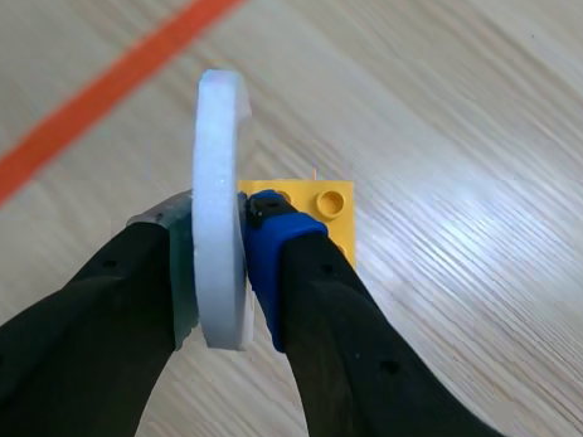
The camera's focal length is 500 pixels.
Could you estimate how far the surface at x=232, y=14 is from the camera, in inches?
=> 11.1
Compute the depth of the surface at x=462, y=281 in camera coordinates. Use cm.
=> 25.6
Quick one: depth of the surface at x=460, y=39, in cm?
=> 28.8
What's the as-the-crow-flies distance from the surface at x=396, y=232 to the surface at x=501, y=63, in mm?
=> 123
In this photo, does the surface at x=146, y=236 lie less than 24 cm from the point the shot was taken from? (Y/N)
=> Y.
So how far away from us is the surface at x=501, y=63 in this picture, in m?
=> 0.287
